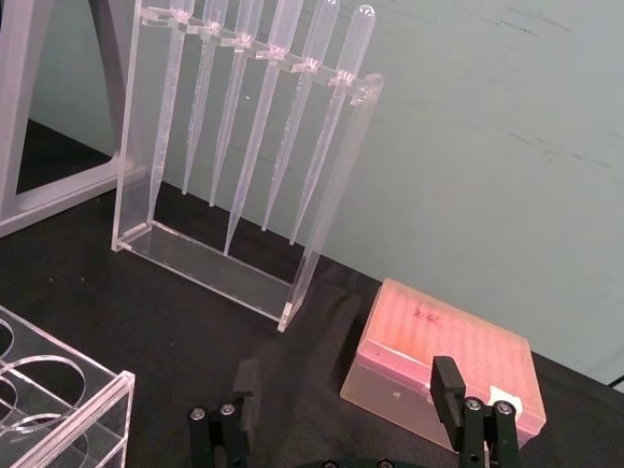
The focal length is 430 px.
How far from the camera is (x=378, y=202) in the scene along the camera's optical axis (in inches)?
25.39

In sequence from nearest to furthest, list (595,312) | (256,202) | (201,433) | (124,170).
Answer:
1. (201,433)
2. (124,170)
3. (595,312)
4. (256,202)

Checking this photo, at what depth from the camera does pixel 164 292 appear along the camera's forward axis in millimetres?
318

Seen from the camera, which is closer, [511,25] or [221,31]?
[221,31]

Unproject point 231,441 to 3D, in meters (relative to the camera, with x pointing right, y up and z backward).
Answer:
(-0.024, -0.063, -0.128)

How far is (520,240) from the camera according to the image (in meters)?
0.587

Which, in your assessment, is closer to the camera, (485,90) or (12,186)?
(12,186)

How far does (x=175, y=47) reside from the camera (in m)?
0.277

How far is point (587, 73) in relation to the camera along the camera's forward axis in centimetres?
47.9

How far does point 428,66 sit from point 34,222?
1.542 ft

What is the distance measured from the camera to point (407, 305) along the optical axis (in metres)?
0.268

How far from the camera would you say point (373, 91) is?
0.762 ft

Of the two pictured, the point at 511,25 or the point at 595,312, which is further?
the point at 595,312

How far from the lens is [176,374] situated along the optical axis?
0.861 ft

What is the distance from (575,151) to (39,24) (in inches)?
21.98

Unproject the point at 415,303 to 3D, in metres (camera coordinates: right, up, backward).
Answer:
(0.067, -0.045, -0.272)

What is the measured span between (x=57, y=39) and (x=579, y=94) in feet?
2.843

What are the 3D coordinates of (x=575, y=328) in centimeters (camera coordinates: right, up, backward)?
(38.7, -13.9, -61.6)

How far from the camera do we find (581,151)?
51.4 centimetres

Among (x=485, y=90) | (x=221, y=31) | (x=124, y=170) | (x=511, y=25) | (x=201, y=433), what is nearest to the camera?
(x=201, y=433)

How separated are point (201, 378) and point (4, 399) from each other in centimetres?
10.2

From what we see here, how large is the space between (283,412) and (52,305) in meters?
0.174

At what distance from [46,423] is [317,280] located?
0.684ft
